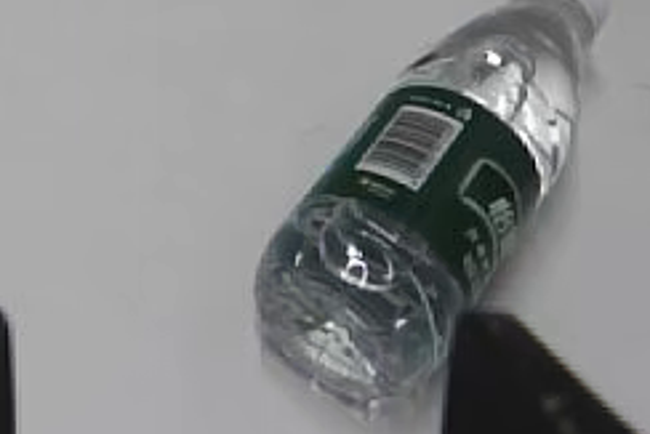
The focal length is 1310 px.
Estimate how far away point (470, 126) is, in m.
0.39
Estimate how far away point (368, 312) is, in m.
0.35
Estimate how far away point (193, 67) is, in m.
0.47
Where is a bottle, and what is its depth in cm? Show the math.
Position in the image: (390, 248)
Endpoints: (357, 130), (521, 231)
Apparent size = sqrt((521 - 357)^2 + (231 - 130)^2) = 193 px
Physical size: about 5.6 cm
Distance from the camera = focal length * physical size / apparent size = 1310 * 5.6 / 193 = 38.0 cm
